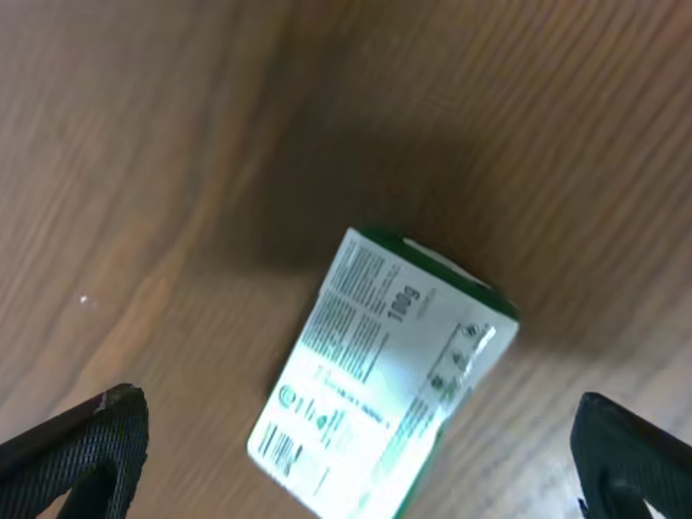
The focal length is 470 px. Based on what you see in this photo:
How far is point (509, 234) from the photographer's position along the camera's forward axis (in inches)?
5.91

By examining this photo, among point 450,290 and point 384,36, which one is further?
point 384,36

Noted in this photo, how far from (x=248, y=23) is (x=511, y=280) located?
140mm

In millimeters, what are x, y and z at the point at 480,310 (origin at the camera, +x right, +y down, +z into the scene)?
(37, 14, 127)

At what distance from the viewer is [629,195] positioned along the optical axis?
0.451 ft

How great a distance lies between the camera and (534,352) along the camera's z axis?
148 mm

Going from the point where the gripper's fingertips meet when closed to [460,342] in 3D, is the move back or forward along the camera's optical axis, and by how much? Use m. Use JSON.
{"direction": "forward", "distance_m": 0.033}

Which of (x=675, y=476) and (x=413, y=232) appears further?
(x=413, y=232)

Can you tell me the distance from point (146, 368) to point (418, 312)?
135 millimetres

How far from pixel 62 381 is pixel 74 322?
30mm

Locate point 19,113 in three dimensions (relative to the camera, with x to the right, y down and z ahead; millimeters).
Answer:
(-161, -72, 231)

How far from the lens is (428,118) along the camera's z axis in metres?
0.159

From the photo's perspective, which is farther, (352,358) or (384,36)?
(384,36)

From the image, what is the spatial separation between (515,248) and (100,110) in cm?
18.9

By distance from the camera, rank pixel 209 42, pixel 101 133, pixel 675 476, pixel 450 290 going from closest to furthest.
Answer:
pixel 675 476 < pixel 450 290 < pixel 209 42 < pixel 101 133

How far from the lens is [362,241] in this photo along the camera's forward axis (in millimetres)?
140

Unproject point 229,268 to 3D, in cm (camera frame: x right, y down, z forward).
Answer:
(-4.6, 0.4, 18.9)

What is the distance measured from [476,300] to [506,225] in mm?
35

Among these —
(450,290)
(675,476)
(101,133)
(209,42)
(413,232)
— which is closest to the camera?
(675,476)

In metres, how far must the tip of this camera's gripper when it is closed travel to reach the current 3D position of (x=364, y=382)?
0.044

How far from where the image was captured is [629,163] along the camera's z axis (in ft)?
0.451

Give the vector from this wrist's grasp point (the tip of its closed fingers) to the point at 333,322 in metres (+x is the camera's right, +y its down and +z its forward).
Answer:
(-0.005, -0.015, 0.048)

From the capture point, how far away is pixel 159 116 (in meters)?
0.200

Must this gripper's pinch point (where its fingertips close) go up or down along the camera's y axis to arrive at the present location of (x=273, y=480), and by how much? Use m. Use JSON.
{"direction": "down", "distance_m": 0.052}

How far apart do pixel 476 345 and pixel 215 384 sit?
11.4cm

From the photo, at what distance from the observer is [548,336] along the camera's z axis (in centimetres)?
14.6

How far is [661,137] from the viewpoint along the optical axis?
134 mm
